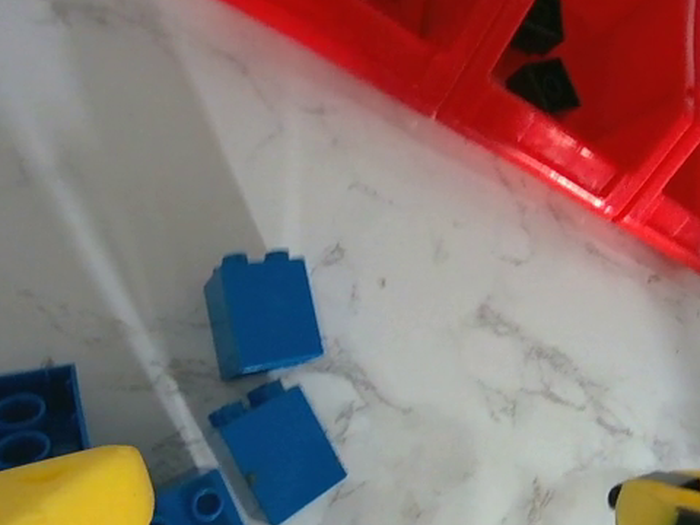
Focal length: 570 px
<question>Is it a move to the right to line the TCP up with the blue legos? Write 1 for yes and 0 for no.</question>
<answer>0</answer>
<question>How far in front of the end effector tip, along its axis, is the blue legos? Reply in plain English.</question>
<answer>The fingertips would come level with the blue legos after a forward move of 0.106 m.</answer>
